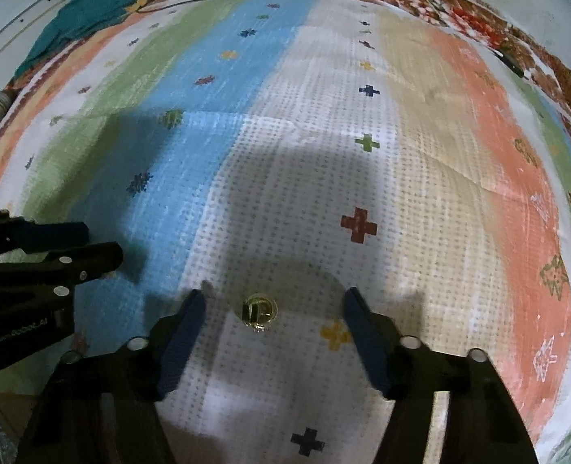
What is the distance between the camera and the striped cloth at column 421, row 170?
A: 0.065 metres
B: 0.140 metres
B: 0.140 metres
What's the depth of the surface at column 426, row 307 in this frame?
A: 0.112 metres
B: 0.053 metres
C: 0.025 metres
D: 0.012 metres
A: 0.112 metres
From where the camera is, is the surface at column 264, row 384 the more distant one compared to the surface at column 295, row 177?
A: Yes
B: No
B: No
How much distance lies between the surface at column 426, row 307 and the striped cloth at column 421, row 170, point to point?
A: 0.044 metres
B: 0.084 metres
B: 0.084 metres
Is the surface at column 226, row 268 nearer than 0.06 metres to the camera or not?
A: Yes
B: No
B: No
